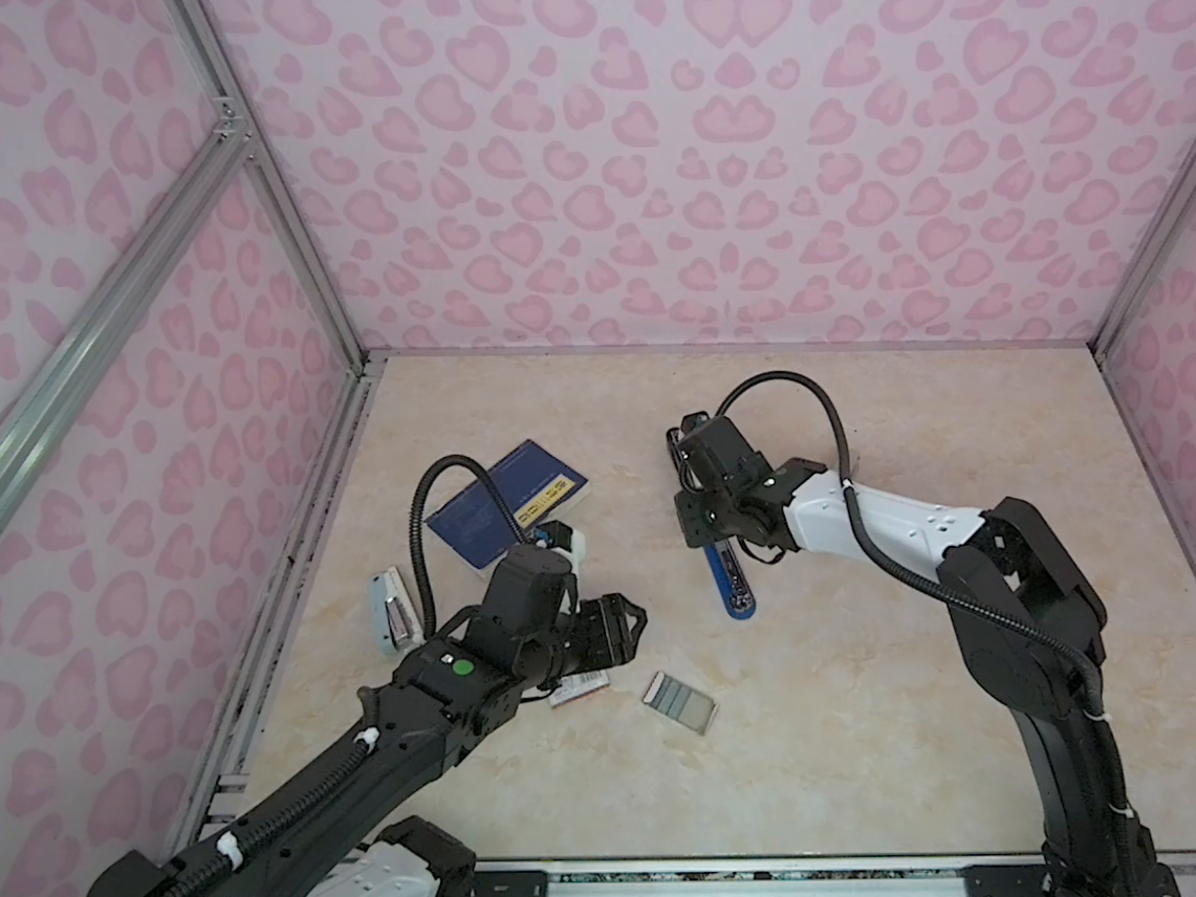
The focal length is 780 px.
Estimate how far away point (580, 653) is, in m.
0.72
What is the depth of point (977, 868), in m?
0.77
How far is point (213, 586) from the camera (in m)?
0.93
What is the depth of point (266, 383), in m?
1.04
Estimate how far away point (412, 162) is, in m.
1.01
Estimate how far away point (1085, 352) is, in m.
1.24
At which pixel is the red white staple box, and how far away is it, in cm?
(571, 687), 88.3 cm
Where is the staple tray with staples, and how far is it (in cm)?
(689, 707), 87.4 cm
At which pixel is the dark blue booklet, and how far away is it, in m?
(539, 486), 1.050 m
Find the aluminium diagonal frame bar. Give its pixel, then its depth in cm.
(215, 157), 87.9 cm
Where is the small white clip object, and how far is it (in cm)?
(394, 609), 94.6 cm
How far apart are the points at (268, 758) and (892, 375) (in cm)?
95.3
